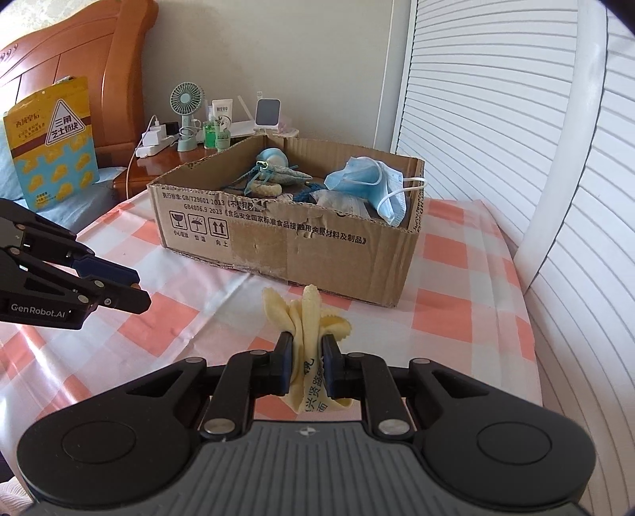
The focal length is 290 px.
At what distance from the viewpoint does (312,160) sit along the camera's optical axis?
0.440m

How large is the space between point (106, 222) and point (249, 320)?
277 mm

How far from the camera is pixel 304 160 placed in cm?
44.4

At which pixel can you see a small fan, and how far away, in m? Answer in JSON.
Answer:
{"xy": [186, 115], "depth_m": 0.731}

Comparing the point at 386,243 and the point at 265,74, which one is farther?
the point at 265,74

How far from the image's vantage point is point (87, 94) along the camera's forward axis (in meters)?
0.495

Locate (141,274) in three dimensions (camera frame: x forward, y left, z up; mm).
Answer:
(269, 171, -2)

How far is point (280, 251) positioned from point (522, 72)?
1.565ft

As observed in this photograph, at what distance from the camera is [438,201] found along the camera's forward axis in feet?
1.414

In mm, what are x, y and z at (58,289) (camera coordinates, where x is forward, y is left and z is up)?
(113, 130, -9)

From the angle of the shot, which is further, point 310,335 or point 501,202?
point 501,202

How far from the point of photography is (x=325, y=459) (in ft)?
0.156

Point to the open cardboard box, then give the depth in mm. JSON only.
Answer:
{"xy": [317, 254], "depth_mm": 234}

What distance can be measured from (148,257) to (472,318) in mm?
335

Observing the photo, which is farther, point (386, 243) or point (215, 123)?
point (215, 123)

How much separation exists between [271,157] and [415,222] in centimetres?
25.7

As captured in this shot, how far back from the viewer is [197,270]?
27.8 cm

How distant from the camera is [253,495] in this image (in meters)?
0.038

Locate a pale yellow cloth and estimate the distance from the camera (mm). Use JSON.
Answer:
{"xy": [305, 317], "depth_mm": 133}

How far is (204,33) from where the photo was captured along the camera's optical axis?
703 millimetres
